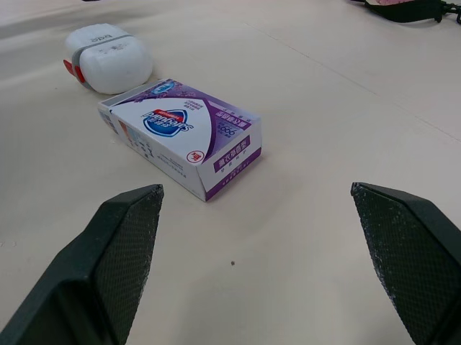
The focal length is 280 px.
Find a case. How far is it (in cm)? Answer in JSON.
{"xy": [109, 57], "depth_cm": 24.9}
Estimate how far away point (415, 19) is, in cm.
37.2
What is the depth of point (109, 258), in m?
0.062
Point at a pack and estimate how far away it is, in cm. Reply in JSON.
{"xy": [184, 132], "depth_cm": 18.0}
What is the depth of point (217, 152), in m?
0.165
